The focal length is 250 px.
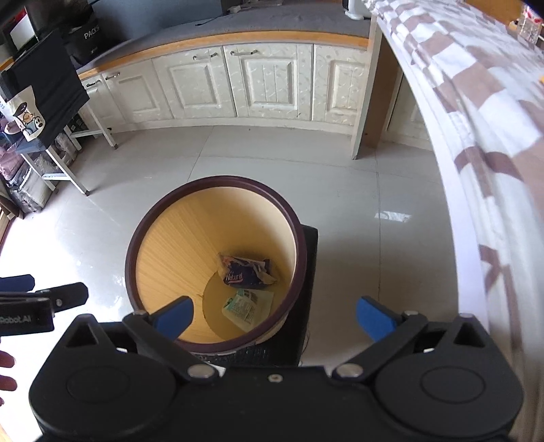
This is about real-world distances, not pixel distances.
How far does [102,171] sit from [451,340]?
1.50 meters

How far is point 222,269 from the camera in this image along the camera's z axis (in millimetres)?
527

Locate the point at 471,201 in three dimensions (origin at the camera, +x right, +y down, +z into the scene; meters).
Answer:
(0.107, -0.020, 0.110)

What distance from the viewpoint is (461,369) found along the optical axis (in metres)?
0.05

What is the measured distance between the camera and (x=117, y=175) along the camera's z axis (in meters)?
1.08

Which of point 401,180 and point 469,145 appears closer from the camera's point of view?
point 469,145

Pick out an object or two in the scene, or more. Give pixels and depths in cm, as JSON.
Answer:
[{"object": "checked cloth", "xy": [476, 101], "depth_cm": 9.7}, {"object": "dark blue wrapper", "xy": [243, 270], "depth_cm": 51.8}, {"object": "pale green packet", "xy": [246, 306], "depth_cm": 47.6}]

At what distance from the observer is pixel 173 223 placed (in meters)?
0.38

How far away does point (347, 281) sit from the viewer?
78.5cm

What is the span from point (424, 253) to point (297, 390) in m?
0.92

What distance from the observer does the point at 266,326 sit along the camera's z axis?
26.3 cm

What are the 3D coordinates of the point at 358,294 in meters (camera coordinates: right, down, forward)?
(0.256, 0.183, 0.762)

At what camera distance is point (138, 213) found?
95.9 cm

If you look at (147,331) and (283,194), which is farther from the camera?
(283,194)

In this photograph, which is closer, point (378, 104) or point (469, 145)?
point (469, 145)

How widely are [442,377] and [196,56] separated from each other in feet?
3.71

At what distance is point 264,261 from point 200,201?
18.9 centimetres

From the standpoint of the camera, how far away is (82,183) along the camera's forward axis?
109.1 cm
